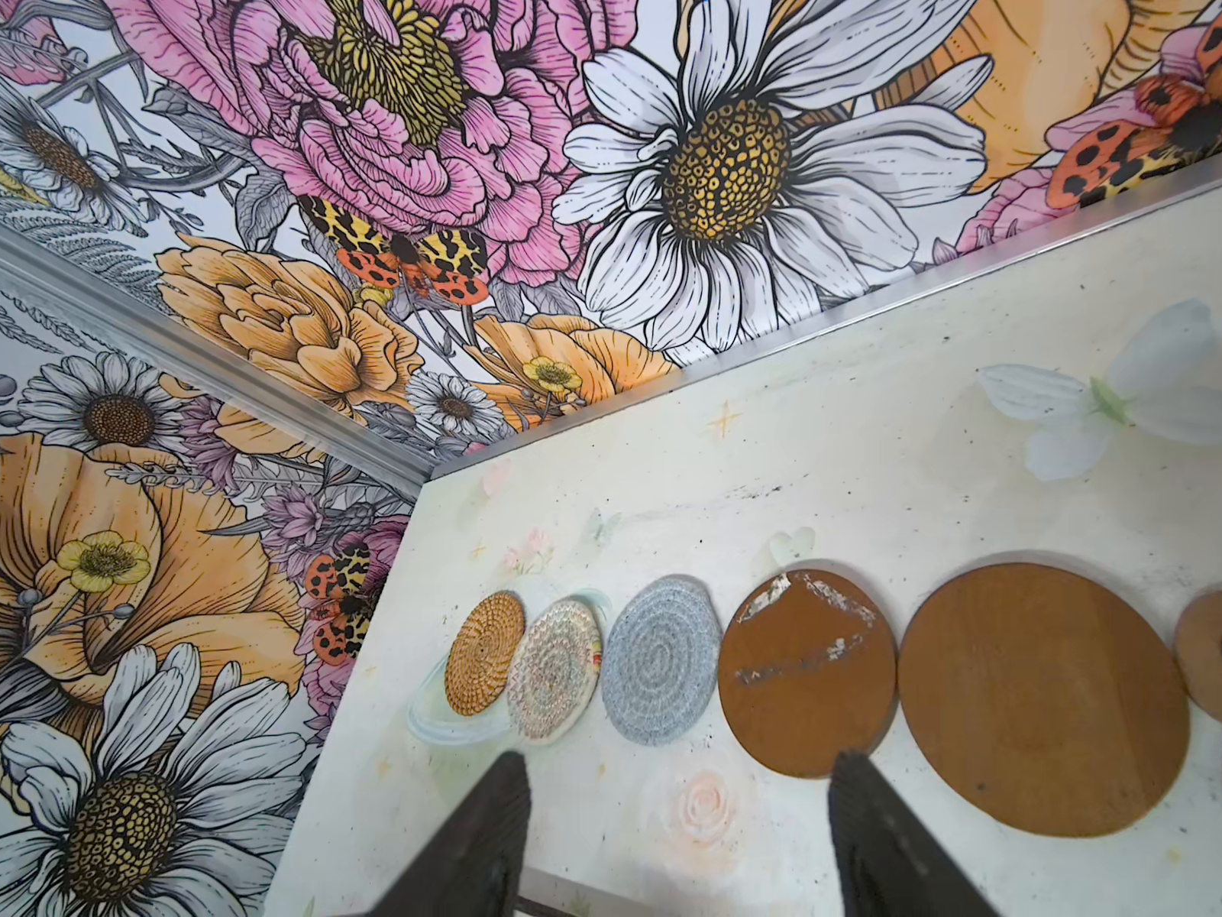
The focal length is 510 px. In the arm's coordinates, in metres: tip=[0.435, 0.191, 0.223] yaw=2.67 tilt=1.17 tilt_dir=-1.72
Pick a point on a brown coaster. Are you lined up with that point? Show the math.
Brown coaster: at (1041, 682)
Going straight down, the gripper lands at: (943, 824)
Gap right in the image ≈ 0.058 m
Gap up in the image ≈ 0.050 m
Image right, in the arm's axes = (cos(yaw), sin(yaw)) = (cos(2.67), sin(2.67)) = (-0.891, 0.454)
Image up, in the arm's axes = (-sin(yaw), cos(yaw)) = (-0.454, -0.891)
Move = gap right · image right + gap up · image up = 0.058 · (-0.891, 0.454) + 0.050 · (-0.454, -0.891) = (-0.074, -0.018) m
Goal = tip + move = (0.435, 0.191) + (-0.074, -0.018) = (0.361, 0.173) m
Distance to move = √((-0.074)² + (-0.018)²) = 0.076 m
Lined up (within 0.02 m)? 0.076 ≥ 0.02, so no
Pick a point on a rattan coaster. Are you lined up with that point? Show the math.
Rattan coaster: at (476, 673)
Going straight down, the gripper lands at: (943, 824)
Gap right in the image ≈ -0.378 m
Gap up in the image ≈ 0.125 m
Image right, in the arm's axes = (cos(yaw), sin(yaw)) = (cos(2.67), sin(2.67)) = (-0.891, 0.454)
Image up, in the arm's axes = (-sin(yaw), cos(yaw)) = (-0.454, -0.891)
Move = gap right · image right + gap up · image up = -0.378 · (-0.891, 0.454) + 0.125 · (-0.454, -0.891) = (0.280, -0.283) m
Goal = tip + move = (0.435, 0.191) + (0.280, -0.283) = (0.715, -0.092) m
Distance to move = √(0.280² + (-0.283)²) = 0.398 m
Lined up (within 0.02 m)? 0.398 ≥ 0.02, so no
